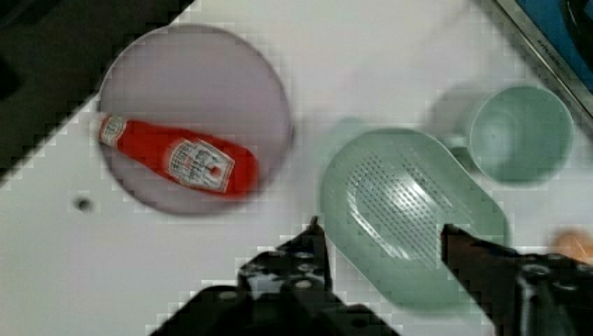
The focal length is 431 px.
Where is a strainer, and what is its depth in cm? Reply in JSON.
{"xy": [412, 216], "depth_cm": 56.1}
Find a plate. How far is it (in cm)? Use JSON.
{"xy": [194, 68], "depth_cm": 56.4}
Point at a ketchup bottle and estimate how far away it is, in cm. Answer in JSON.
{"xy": [178, 158], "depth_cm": 50.2}
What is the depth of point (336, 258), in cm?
59.0
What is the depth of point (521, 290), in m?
0.123
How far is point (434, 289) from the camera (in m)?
0.549
